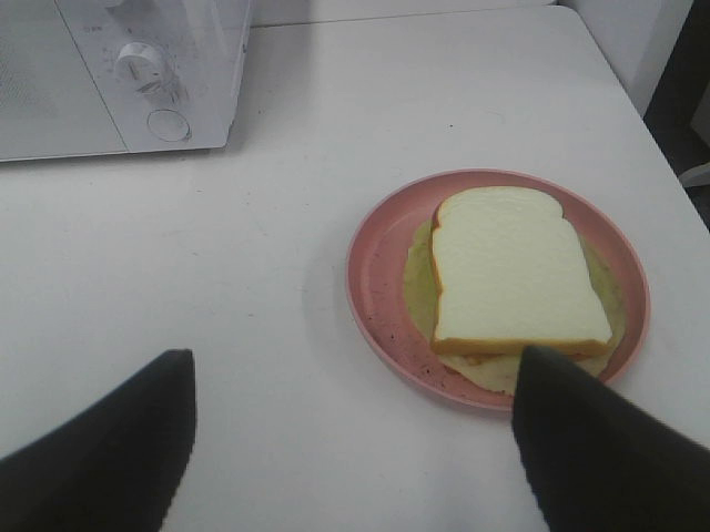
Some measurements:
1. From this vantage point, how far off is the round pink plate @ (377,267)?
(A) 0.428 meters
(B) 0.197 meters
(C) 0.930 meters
(A) 0.428 meters
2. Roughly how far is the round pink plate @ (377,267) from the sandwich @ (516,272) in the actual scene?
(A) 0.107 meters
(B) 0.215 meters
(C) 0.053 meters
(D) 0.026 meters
(A) 0.107 meters
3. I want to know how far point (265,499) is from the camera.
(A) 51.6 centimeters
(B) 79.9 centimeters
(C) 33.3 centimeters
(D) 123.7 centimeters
(C) 33.3 centimeters
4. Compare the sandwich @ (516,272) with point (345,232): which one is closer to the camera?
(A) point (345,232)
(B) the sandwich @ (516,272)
(B) the sandwich @ (516,272)
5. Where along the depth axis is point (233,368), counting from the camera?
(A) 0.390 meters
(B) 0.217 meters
(A) 0.390 meters
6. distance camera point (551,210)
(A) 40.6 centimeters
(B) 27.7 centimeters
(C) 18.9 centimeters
(A) 40.6 centimeters
